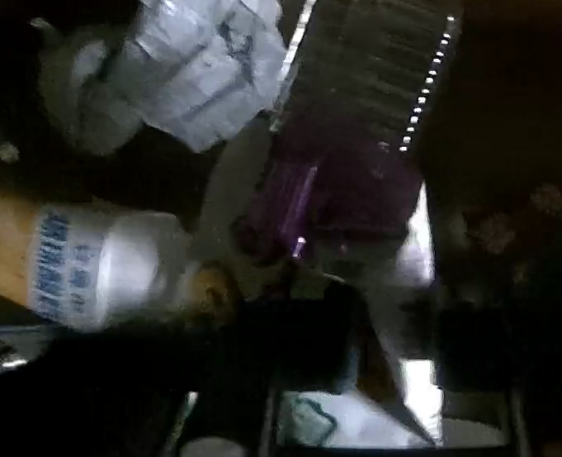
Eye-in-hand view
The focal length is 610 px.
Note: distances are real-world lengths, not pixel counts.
distance from pixel x=148, y=58 to pixel x=82, y=187 is roughly 8.6 cm
The range from the camera to pixel x=232, y=387 is 7.6 cm.
The camera sees pixel x=148, y=58 at a depth of 21.6 cm.
As for pixel x=337, y=272 and pixel x=151, y=51, the farther away is pixel x=151, y=51.
